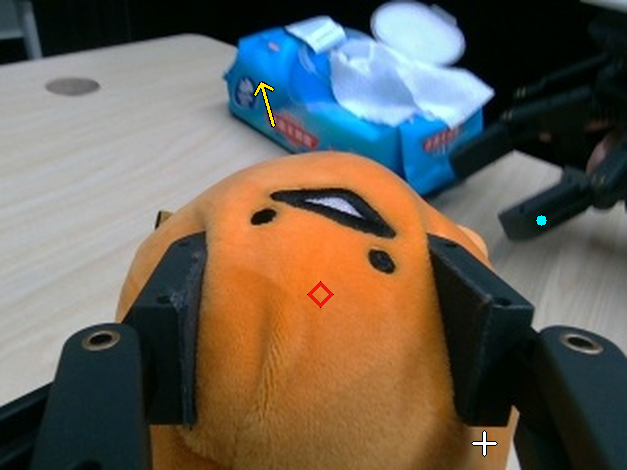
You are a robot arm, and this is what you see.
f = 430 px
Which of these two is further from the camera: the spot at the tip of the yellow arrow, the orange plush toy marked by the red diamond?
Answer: the spot at the tip of the yellow arrow
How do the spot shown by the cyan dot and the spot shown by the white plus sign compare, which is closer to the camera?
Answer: the spot shown by the white plus sign
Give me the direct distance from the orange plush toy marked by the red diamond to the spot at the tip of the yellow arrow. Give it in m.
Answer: ~0.302 m
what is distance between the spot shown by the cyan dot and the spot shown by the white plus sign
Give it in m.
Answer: ~0.173 m
